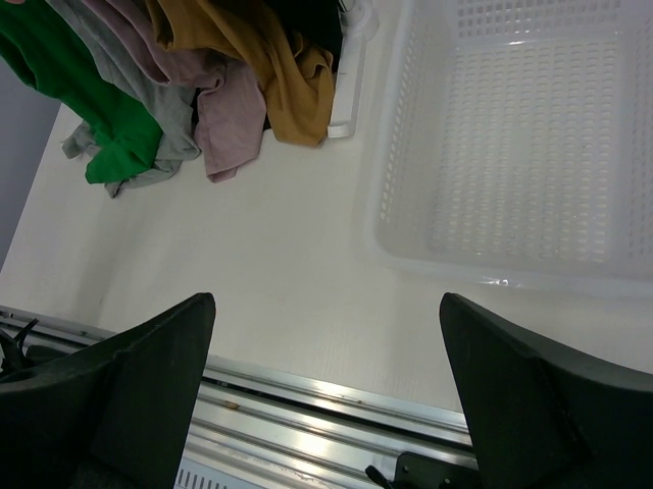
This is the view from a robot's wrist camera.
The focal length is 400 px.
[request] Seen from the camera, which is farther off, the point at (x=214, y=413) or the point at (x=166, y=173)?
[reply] The point at (x=166, y=173).
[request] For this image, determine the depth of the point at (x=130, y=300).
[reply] Roughly 60.3 cm.
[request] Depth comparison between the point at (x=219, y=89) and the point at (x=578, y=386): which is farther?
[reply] The point at (x=219, y=89).
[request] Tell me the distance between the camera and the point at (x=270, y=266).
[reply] Roughly 52.6 cm.
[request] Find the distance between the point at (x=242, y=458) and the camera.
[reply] Roughly 47.2 cm.
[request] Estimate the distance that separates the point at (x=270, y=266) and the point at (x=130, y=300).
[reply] Roughly 24.5 cm.
